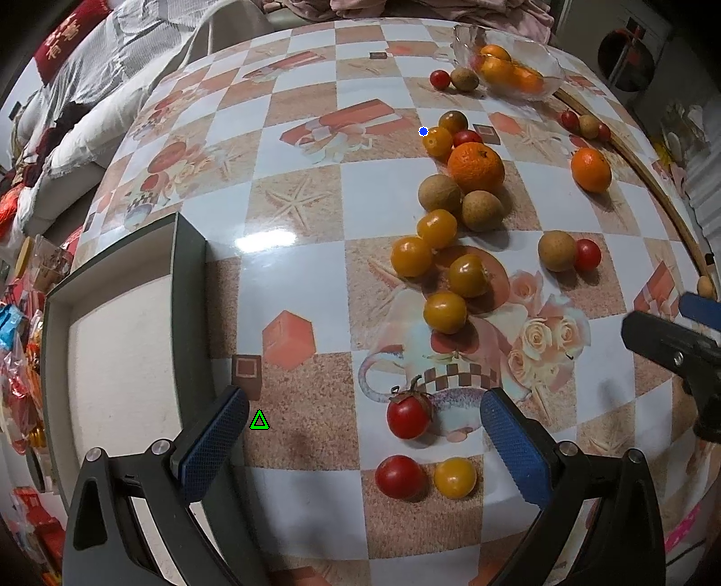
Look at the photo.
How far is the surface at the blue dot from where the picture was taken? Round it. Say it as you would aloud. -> eighteen centimetres
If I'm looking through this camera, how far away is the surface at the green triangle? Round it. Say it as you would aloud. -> fourteen centimetres
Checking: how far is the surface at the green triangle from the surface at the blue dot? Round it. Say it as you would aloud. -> twenty-three centimetres
